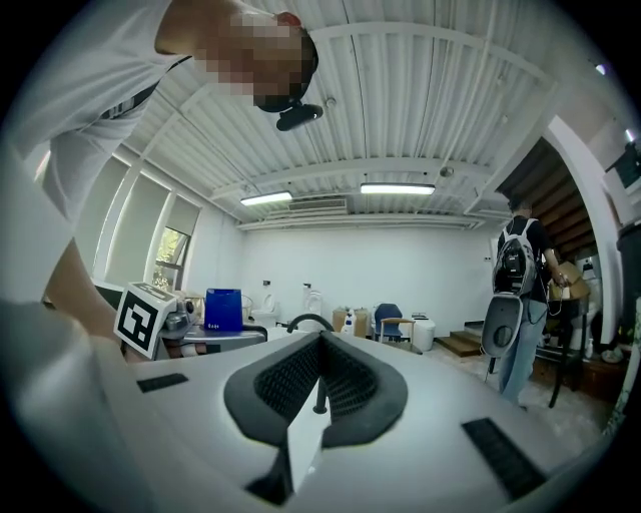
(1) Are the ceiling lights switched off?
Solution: No, they're lit.
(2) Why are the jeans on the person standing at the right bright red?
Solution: They're blue, not red.
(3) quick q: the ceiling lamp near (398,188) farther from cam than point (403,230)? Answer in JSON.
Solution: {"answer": false}
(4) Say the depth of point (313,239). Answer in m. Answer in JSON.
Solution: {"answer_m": 3.63}
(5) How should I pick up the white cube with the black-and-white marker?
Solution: Grip opposite sides, keeping the marker uncovered.
